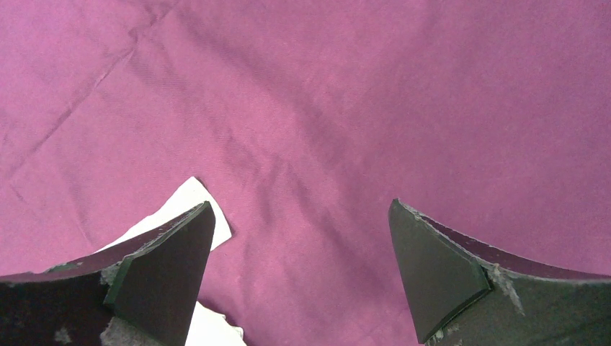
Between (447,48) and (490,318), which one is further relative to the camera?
(447,48)

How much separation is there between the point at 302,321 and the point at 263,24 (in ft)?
0.78

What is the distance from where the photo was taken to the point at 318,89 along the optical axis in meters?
0.25

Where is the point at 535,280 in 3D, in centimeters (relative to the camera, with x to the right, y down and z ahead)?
(4.3, 2.0, 5.7)

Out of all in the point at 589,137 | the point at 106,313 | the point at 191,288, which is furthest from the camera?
the point at 589,137

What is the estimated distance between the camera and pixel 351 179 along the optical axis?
0.24 meters

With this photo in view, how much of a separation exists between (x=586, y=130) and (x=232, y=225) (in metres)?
0.27

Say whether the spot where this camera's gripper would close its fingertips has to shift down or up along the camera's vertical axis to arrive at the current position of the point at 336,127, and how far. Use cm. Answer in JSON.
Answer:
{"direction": "up", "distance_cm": 5.3}

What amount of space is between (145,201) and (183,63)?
0.12 meters

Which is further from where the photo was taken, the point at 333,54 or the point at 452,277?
the point at 333,54

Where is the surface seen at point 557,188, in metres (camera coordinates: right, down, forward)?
(0.180, 0.010, 0.219)

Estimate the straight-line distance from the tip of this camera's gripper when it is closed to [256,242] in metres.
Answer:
0.11

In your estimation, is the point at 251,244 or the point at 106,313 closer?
the point at 106,313

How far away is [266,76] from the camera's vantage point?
0.25 m

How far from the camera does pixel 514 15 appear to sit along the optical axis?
22.8 centimetres

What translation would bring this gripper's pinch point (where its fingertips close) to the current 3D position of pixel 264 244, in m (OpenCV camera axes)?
(-0.030, 0.039, 0.096)

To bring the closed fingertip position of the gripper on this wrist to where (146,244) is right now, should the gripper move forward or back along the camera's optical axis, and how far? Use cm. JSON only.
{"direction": "back", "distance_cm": 5.7}

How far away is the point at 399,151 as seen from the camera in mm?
235

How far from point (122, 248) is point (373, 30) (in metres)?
0.23

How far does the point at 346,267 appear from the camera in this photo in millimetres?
236

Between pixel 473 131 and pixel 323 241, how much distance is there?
13.8 cm

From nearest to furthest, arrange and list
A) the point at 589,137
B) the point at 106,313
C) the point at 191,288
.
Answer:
1. the point at 106,313
2. the point at 191,288
3. the point at 589,137

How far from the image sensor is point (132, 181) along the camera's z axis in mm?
264

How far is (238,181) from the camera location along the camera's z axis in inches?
9.87

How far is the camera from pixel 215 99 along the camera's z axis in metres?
0.26

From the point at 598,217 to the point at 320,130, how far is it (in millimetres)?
203

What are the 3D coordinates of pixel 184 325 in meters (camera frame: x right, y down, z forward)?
(-0.044, 0.055, 0.112)
